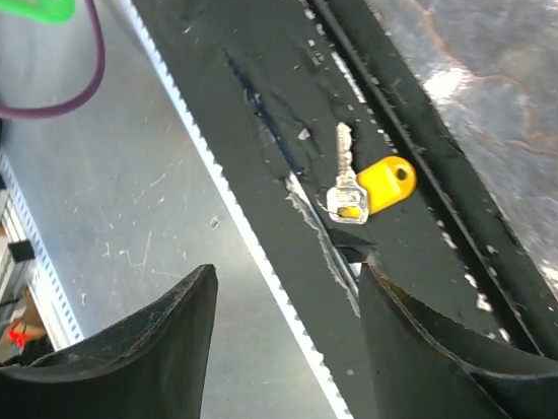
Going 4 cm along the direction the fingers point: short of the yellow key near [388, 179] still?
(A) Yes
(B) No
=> A
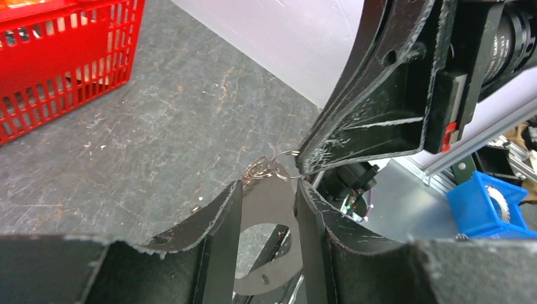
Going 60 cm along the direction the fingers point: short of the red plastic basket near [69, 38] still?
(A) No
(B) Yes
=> A
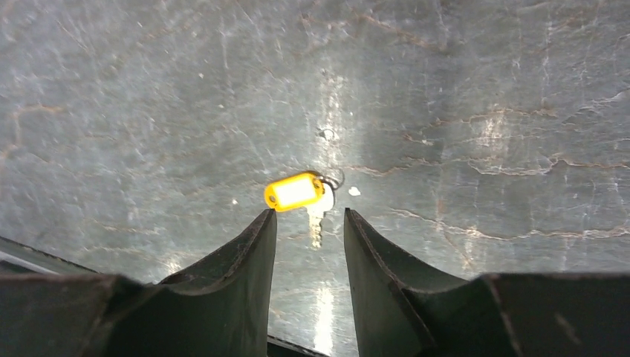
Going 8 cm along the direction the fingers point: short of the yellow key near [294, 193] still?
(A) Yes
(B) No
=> B
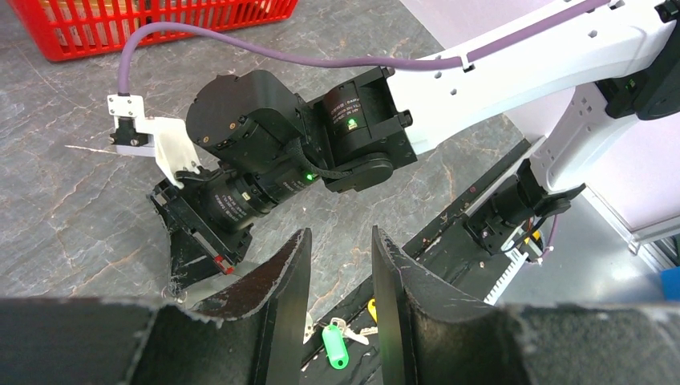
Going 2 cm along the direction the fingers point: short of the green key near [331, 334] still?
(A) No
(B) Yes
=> B
